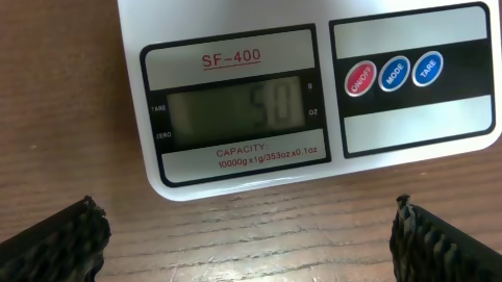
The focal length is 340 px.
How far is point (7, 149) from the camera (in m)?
0.143
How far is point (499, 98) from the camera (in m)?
0.143
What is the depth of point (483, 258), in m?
0.065
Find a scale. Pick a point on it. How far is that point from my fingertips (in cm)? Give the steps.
Where the fingertips would meet: at (249, 225), depth ≈ 9.5 cm
Scale: at (310, 23), depth ≈ 13.2 cm
Forward = object depth - fingertip depth = 13.2 - 9.5 = 3.7 cm
Right of the fingertips ≈ 2.4 cm
Down from the fingertips ≈ -6.6 cm
Distance = √(forward² + right² + down²) = √(3.7² + 2.4² + (-6.6)²) = 7.9 cm
